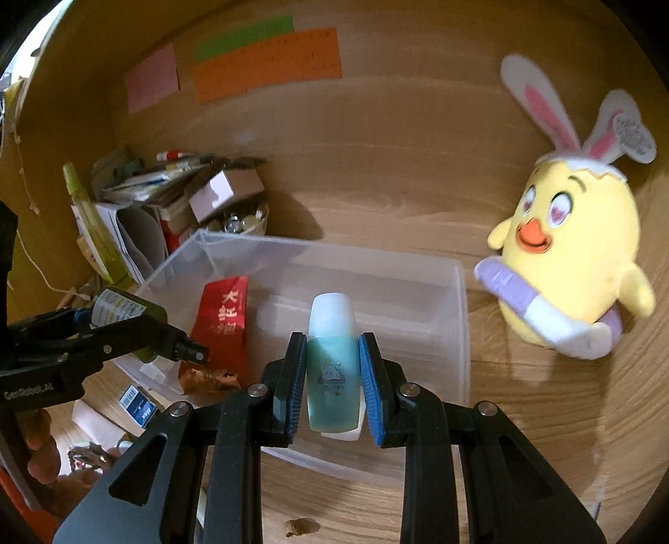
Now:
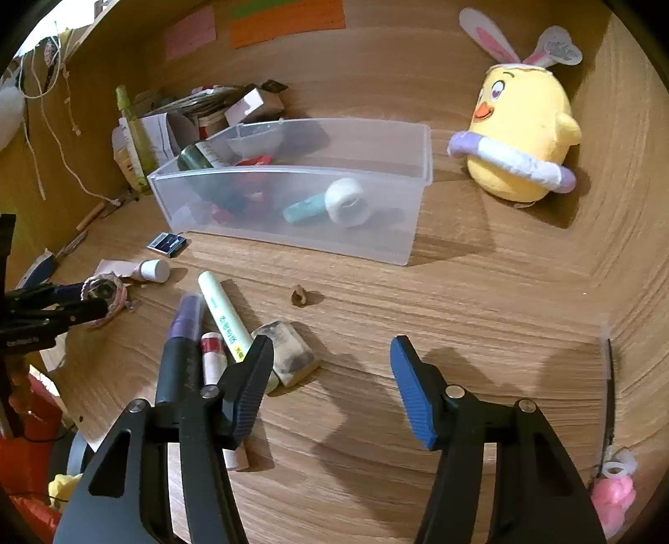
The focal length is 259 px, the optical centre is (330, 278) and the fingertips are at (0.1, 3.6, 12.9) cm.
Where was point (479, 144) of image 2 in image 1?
[529, 307]
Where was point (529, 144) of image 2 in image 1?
[587, 303]
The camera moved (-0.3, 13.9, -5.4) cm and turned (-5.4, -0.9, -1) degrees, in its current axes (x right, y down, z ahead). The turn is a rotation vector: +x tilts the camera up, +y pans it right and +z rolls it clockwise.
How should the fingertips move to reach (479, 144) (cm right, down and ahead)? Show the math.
In image 1: (529, 307)
Lens distortion: too large to triangulate
Depth by eye ≈ 19.6 cm
Right of the camera ≈ 14.5 cm
Down from the camera ≈ -13.0 cm
From the fingertips = (right, down, depth) - fingertips = (14.5, -13.0, 19.6) - (0.1, 3.6, 12.9) = (14.4, -16.6, 6.7) cm
Would the fingertips close on that exact spot? no
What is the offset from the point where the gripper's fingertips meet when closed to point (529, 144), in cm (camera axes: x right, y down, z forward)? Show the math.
In image 1: (587, 303)
Lens distortion: too large to triangulate
Depth by eye ≈ 16.8 cm
Right of the camera ≈ 19.3 cm
Down from the camera ≈ -12.9 cm
From the fingertips = (right, down, depth) - fingertips = (19.3, -12.9, 16.8) - (0.1, 3.6, 12.9) = (19.2, -16.5, 3.9) cm
Would the fingertips close on that exact spot? no
